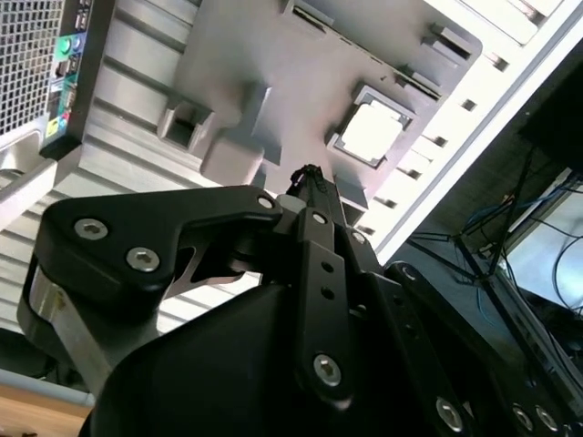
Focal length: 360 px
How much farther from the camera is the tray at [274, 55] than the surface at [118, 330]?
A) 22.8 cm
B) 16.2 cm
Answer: A
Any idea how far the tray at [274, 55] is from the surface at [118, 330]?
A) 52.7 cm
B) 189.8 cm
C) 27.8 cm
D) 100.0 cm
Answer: C
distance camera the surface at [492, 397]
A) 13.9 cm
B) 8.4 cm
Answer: B
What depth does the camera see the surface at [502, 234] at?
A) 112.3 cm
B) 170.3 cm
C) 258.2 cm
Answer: A
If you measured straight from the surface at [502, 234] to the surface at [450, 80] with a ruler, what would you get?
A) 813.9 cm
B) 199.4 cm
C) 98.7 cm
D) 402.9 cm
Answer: C
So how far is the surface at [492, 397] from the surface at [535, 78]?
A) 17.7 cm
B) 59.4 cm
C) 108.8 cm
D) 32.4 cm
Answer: D
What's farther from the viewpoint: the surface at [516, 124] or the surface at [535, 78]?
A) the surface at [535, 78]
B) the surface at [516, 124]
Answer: B
